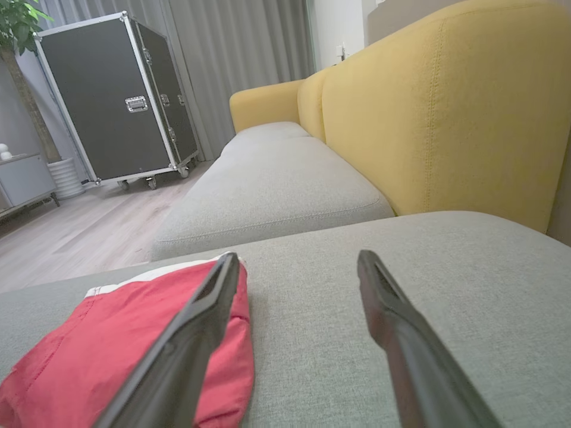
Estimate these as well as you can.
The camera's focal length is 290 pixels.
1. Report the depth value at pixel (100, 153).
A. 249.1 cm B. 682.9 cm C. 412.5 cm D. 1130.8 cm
A. 249.1 cm
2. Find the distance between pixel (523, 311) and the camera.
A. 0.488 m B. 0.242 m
B. 0.242 m
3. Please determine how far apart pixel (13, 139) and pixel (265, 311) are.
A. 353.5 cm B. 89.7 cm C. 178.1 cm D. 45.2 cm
A. 353.5 cm
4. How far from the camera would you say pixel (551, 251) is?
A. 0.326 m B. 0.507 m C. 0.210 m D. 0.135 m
A. 0.326 m
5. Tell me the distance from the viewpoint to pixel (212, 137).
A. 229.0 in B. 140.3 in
B. 140.3 in
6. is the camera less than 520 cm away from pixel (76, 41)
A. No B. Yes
B. Yes
